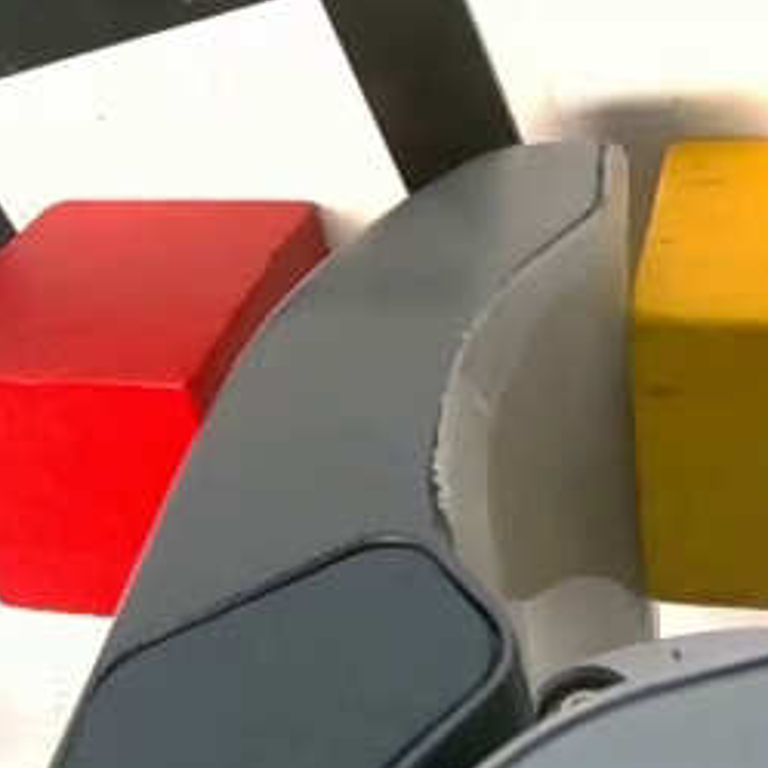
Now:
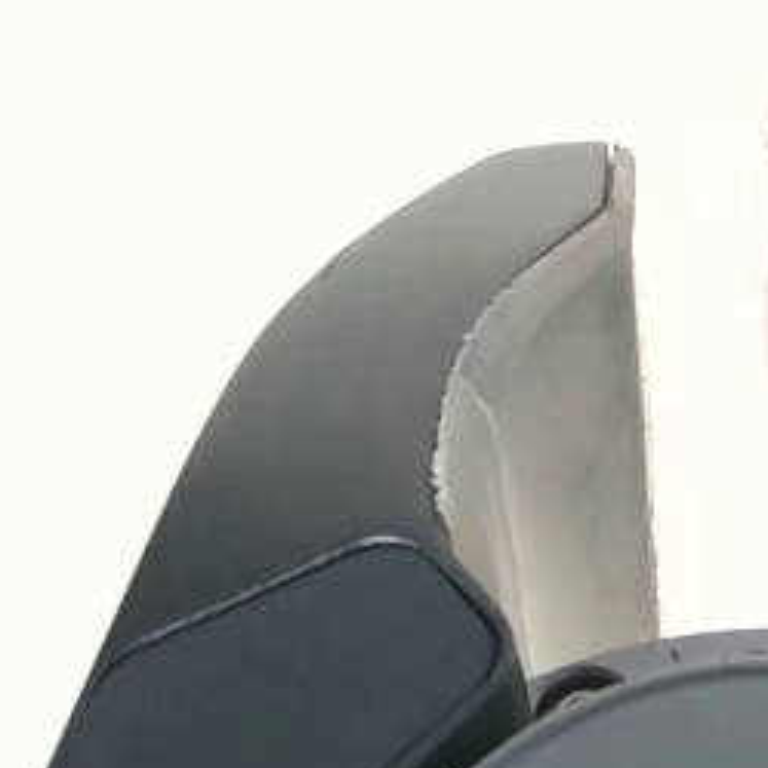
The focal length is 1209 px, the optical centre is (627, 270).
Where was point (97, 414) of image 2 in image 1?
out of view
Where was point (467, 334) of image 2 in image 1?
moved
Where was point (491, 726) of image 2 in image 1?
on the gripper
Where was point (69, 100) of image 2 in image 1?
out of view
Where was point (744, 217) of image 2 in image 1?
out of view
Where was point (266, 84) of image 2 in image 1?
out of view
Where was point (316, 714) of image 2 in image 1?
on the gripper
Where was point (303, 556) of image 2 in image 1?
on the gripper
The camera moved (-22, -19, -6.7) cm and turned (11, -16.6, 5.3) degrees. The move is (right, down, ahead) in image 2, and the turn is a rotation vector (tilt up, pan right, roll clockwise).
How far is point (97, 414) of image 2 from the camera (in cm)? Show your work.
Same point in image 1: out of view, so can't triangulate
Depth by eye ≈ 30.0 cm
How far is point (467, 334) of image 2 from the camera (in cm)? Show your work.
Same point in image 1: it moved, so can't triangulate
Depth by eye ≈ 9.0 cm
